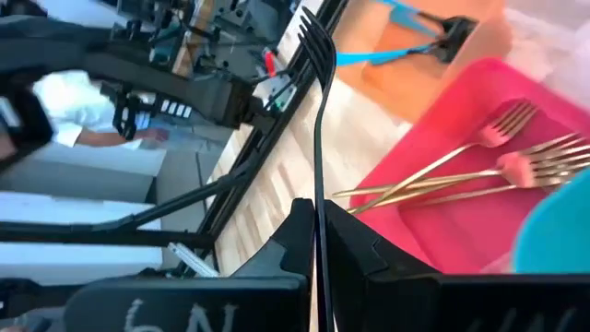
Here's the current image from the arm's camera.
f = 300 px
- Is the camera closer to pixel [265, 102] than to pixel [434, 218]?
= no
- Is the camera closer to pixel [318, 219] than to pixel [548, 268]?
= yes
- Is the camera closer to pixel [339, 155] than to pixel [435, 78]?
= no
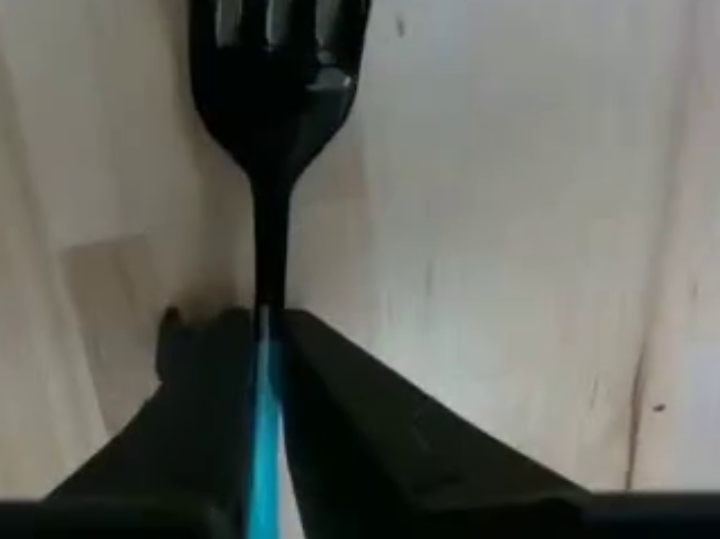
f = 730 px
- Is the camera closer to the blue-handled fork at pixel [271, 48] than to pixel [675, 197]?
= yes
- Is the camera closer to pixel [698, 352] than to pixel [1, 158]?
= no
- Is the camera closer to pixel [238, 258] than to pixel [596, 393]?
= yes
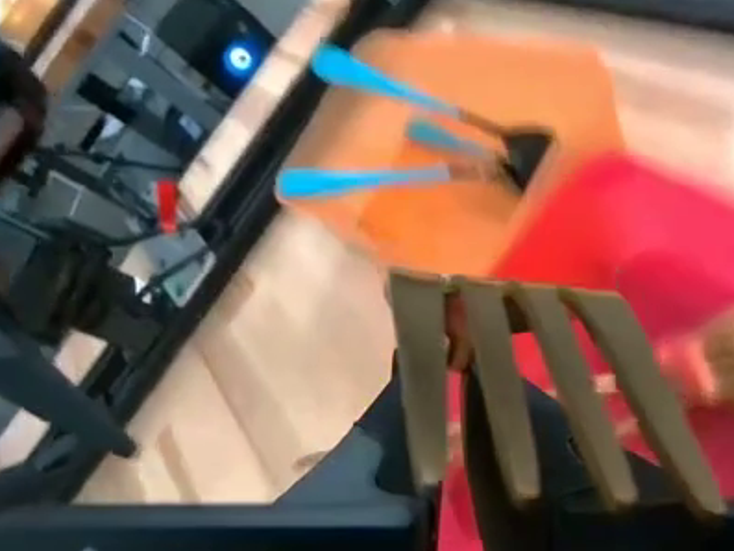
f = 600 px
- Is the camera closer to the orange bin at pixel [520, 78] than to pixel [403, 257]?
= yes
- Is the camera closer to pixel [215, 365] than to pixel [115, 135]?
= yes
- Is the camera closer to pixel [145, 274] than to pixel [78, 4]?
= yes
